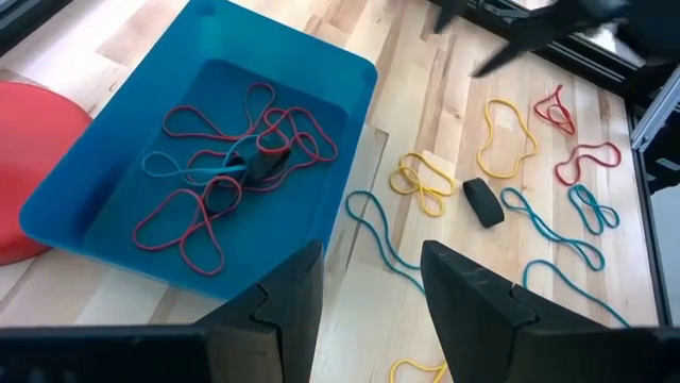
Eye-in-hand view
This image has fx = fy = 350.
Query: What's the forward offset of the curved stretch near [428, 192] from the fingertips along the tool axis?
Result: 261 mm
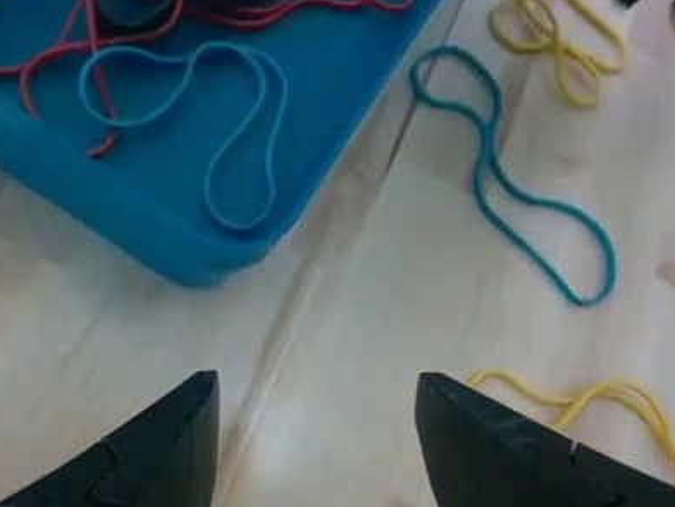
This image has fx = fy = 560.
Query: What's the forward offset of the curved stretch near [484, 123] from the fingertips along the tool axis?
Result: 166 mm
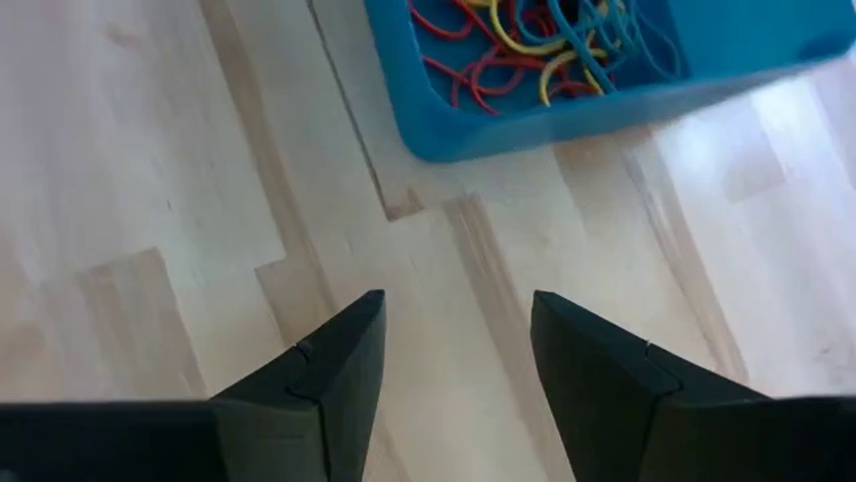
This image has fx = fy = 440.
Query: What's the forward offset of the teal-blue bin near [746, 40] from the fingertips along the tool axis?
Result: 145 mm
